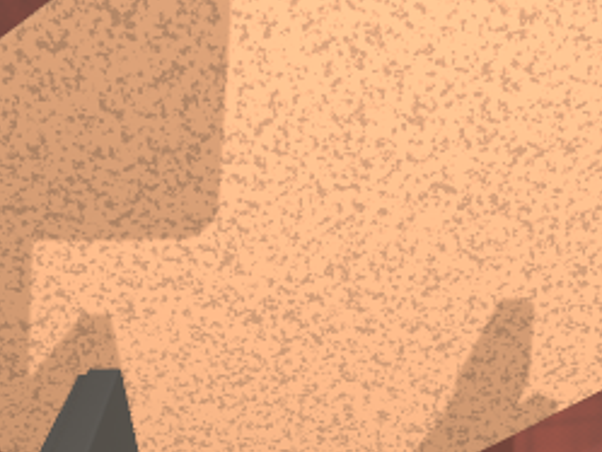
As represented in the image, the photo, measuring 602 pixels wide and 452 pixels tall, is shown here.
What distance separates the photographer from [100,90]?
0.175 metres

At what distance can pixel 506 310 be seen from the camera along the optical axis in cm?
19.7

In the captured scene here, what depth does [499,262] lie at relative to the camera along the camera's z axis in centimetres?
19.1

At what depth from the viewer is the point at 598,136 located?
17.7cm

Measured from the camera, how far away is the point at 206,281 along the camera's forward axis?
0.196 m

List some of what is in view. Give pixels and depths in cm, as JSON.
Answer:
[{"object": "box", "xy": [383, 151], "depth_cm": 18.0}]

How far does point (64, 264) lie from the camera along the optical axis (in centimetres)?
19.5

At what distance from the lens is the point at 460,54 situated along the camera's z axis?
17.0 centimetres

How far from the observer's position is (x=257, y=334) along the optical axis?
20.2 centimetres
